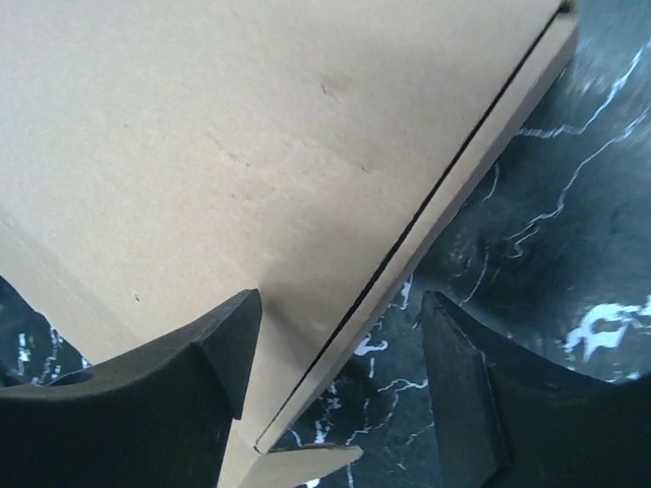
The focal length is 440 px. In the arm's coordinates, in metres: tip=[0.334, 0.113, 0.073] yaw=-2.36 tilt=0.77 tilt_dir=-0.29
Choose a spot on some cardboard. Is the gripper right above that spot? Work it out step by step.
Cardboard: at (193, 149)
Where the gripper would land: (337, 300)
Offset right in the image ≈ -0.052 m
Offset up in the image ≈ 0.050 m
Image right, in the arm's axes = (cos(yaw), sin(yaw)) = (cos(-2.36), sin(-2.36)) = (-0.710, -0.704)
Image up, in the arm's axes = (-sin(yaw), cos(yaw)) = (0.704, -0.710)
Move = offset right · image right + offset up · image up = -0.052 · (-0.710, -0.704) + 0.050 · (0.704, -0.710) = (0.072, 0.001) m
New position = tip + move = (0.334, 0.113) + (0.072, 0.001) = (0.406, 0.114) m
Length of the move = √(0.072² + 0.001²) = 0.072 m
Lined up (within 0.02 m)? 0.072 ≥ 0.02, so no
